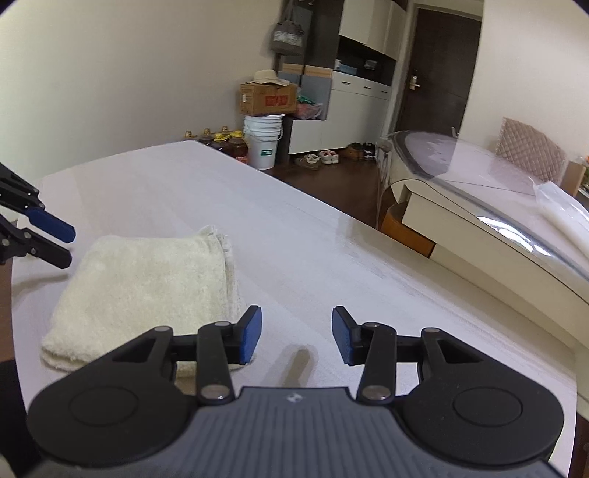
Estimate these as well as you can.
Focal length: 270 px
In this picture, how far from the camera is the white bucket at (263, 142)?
around 2055mm
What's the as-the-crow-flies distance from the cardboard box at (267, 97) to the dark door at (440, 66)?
around 2244mm
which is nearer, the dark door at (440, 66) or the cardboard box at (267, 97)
the cardboard box
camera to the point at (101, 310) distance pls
around 158mm
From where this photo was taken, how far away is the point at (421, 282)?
around 265mm
